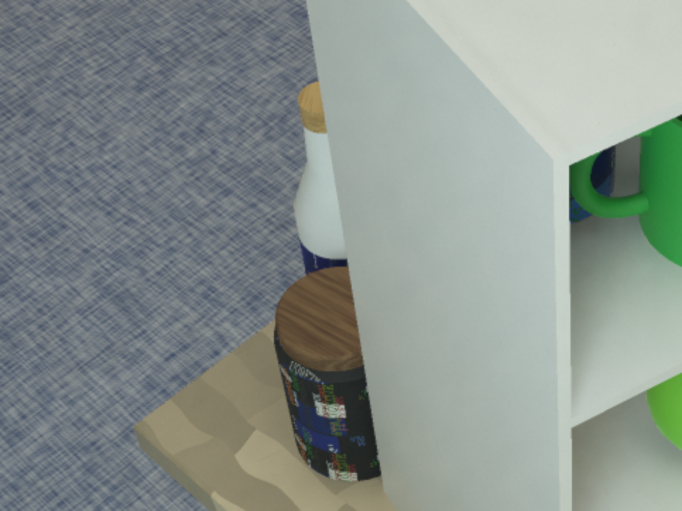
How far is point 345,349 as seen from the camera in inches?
39.27

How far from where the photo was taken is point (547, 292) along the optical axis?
2.121 feet

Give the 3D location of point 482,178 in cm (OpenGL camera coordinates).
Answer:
(5.7, 3.1, -66.1)

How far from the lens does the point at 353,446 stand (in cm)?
105.5

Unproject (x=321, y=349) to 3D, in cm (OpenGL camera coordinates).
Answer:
(-1.2, -5.8, -100.0)

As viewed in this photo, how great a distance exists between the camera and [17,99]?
246.4 centimetres

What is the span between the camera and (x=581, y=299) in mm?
748

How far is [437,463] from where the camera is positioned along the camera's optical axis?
3.024 ft

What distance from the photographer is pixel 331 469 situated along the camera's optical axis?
1.078 meters

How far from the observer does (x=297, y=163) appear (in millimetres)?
2303

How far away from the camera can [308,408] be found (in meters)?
1.037

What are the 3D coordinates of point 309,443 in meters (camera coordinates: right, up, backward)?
(-0.020, -0.124, -1.070)
